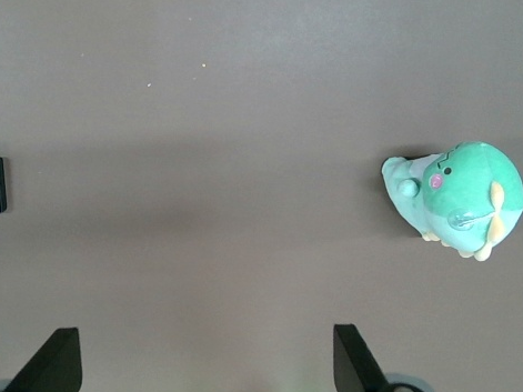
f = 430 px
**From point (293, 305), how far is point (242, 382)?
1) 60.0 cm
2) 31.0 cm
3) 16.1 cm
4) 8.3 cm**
3

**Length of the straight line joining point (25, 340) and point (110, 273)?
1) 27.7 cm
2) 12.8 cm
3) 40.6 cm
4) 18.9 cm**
4

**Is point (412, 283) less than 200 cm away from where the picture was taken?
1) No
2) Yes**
2

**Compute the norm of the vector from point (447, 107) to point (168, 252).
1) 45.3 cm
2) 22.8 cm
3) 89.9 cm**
1

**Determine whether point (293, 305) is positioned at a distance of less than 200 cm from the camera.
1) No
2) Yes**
2

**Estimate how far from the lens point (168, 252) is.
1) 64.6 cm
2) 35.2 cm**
1

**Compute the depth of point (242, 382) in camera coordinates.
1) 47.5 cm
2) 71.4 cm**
2

